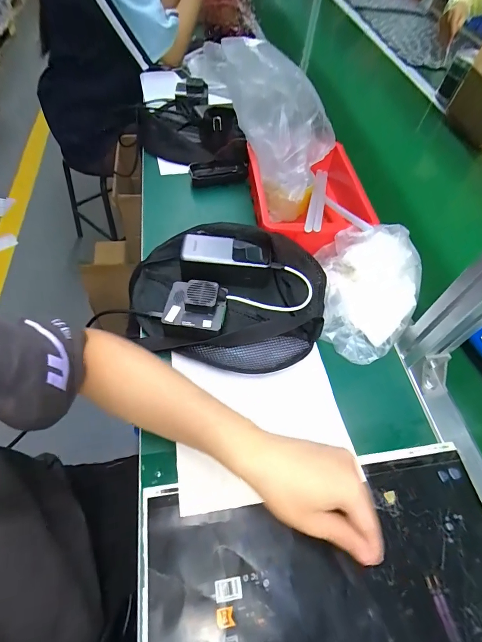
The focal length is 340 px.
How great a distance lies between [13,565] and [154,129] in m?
0.843

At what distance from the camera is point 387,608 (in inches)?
12.55

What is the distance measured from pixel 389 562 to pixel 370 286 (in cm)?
33.9

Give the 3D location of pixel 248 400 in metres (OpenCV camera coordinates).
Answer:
(0.011, 0.107, 0.458)

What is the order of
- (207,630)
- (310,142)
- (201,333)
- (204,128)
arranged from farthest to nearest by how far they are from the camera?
(204,128)
(310,142)
(201,333)
(207,630)

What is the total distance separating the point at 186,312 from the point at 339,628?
355mm

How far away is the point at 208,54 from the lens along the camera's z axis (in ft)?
2.585

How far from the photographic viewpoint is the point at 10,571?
0.253 m

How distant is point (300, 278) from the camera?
499 millimetres

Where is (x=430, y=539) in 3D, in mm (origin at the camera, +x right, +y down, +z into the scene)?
(195, 224, 350)

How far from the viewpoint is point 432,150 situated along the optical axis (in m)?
1.072

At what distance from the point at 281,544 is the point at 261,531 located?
0.023m

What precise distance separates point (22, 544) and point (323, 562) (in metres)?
0.265

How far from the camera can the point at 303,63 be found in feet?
6.455

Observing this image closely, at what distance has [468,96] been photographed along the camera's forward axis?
865mm

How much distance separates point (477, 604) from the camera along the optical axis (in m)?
0.324

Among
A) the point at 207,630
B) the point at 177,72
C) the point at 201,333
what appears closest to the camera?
the point at 207,630

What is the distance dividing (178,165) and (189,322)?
404 mm

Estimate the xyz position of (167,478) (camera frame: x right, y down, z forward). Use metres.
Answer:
(-0.078, 0.167, 0.361)

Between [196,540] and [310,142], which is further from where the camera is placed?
[310,142]

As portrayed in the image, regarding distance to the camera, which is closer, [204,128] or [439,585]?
[439,585]

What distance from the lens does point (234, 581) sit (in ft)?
1.048

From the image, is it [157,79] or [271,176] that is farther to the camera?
[157,79]
